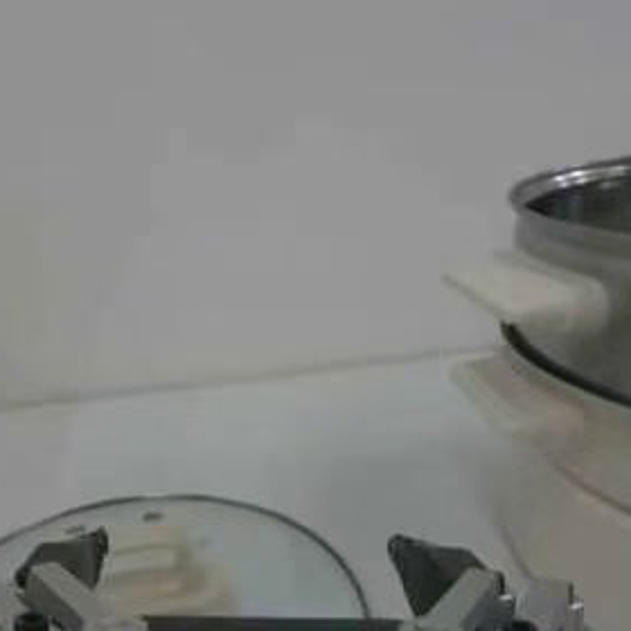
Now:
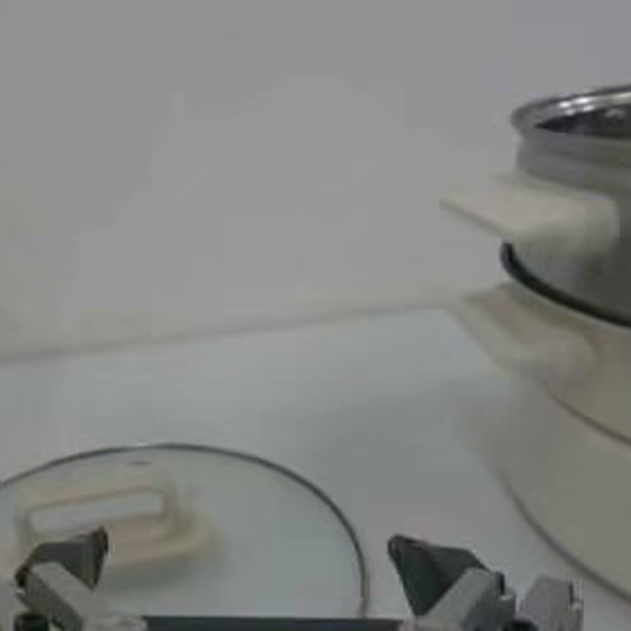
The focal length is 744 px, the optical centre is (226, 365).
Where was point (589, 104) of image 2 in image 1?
[583, 177]
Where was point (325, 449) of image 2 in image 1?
[332, 501]
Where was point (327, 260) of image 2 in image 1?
[334, 311]
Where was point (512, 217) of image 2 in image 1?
[509, 297]
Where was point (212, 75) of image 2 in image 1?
[224, 136]
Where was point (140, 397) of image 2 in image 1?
[153, 446]
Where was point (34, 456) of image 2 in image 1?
[50, 504]
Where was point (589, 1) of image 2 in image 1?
[585, 67]
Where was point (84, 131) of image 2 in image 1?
[101, 188]
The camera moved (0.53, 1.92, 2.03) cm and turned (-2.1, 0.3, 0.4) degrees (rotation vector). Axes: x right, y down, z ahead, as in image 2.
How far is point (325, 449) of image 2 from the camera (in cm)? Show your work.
In image 1: (332, 501)
Lens distortion: small
Without the rotation = (332, 501) rotated by (2.1, -0.3, -0.4) degrees = (328, 472)
Parallax in y = 472 − 449 = 23 px
Pixels from centre = 472 − 365 = 107 px
Depth = (focal length × move down − pixels from centre × move ahead) ÷ parallax = (744 × 1.92 − 107 × 2.03) ÷ 23 = (1428.48 − 217.21) ÷ 23 = 1211.27 ÷ 23 = 52.7 cm
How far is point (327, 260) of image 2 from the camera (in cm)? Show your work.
In image 1: (334, 311)
Lens distortion: small
Without the rotation = (334, 311) rotated by (2.1, -0.3, -0.4) degrees = (330, 283)
Parallax in y = 283 − 260 = 23 px
Pixels from centre = 283 − 365 = -82 px
Depth = (focal length × move down − pixels from centre × move ahead) ÷ parallax = (744 × 1.92 − (-82) × 2.03) ÷ 23 = (1428.48 − (-166.46)) ÷ 23 = 1594.94 ÷ 23 = 69.3 cm
